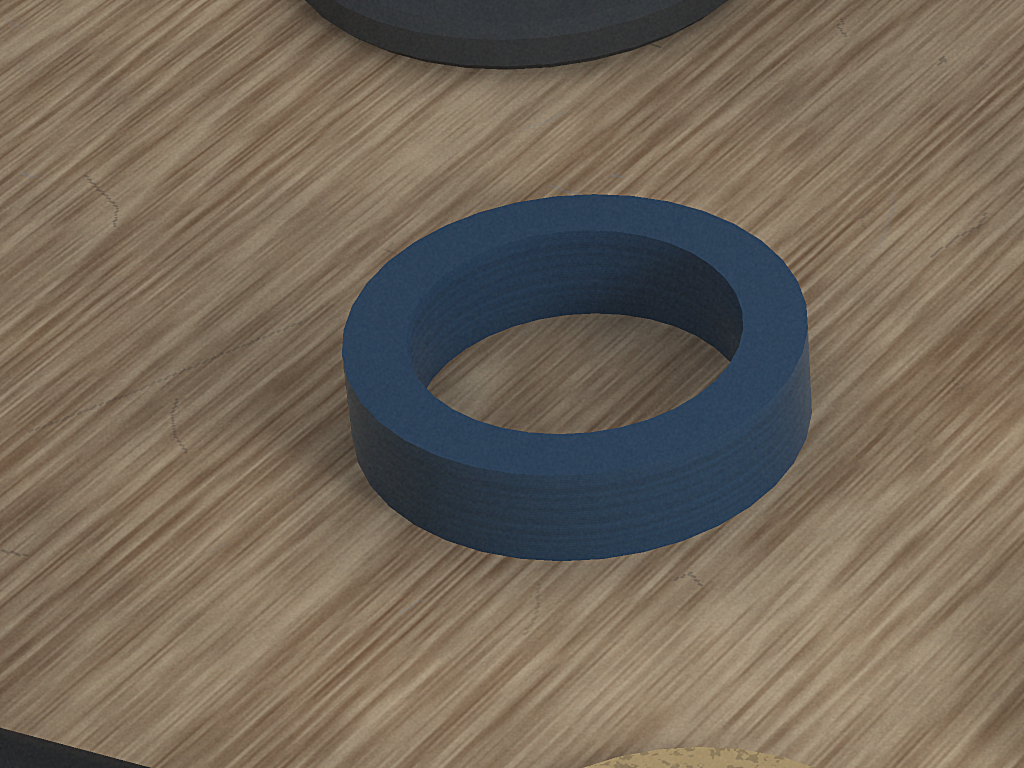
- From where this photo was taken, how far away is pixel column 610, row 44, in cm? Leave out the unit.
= 114.0
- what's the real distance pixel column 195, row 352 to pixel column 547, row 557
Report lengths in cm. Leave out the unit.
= 11.8
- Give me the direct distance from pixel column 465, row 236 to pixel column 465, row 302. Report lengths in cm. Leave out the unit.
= 1.5
